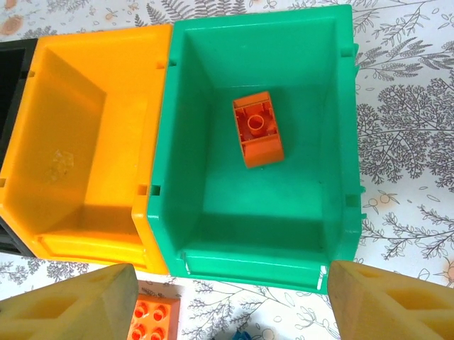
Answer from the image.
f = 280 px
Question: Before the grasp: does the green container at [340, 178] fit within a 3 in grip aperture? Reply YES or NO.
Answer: NO

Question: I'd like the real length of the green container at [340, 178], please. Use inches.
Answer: 7.2

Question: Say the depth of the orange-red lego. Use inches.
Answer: 8.7

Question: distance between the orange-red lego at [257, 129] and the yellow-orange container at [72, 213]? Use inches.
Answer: 7.2

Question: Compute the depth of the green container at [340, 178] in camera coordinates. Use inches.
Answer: 6.0

